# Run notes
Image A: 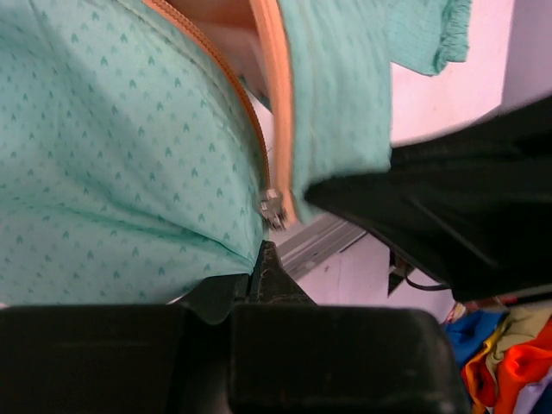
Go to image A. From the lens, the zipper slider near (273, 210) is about 12.5 centimeters away.
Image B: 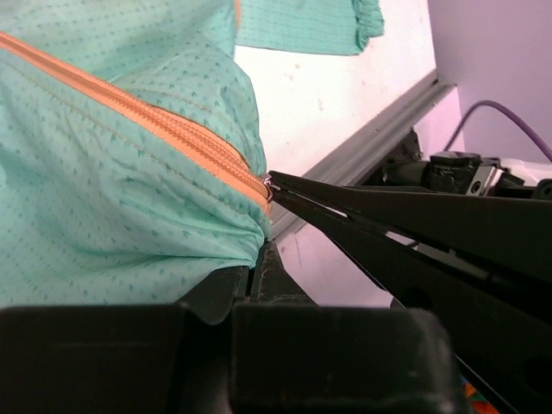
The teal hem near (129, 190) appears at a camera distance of 12.9 centimeters.
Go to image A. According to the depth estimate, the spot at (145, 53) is 11.3 centimeters from the camera.
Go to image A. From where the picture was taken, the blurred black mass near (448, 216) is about 12.7 centimeters away.
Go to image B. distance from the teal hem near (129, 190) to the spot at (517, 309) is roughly 12.6 centimeters
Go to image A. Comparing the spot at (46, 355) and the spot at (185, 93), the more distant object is the spot at (185, 93).
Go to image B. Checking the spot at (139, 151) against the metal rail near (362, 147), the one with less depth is the spot at (139, 151).
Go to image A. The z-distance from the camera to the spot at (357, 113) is 10.9 centimeters.
